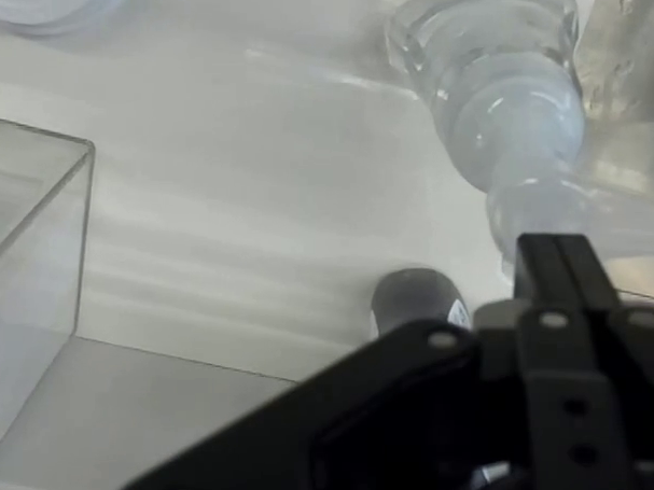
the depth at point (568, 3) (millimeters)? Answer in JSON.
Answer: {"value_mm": 318}
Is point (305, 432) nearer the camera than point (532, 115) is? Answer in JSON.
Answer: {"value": true}
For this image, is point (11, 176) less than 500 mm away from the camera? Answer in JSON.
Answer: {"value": true}
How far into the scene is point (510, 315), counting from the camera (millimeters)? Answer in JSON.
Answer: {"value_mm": 141}
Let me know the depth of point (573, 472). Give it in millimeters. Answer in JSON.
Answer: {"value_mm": 85}
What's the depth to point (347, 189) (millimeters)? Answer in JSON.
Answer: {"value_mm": 386}
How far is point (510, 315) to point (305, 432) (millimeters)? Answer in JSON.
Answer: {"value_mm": 54}
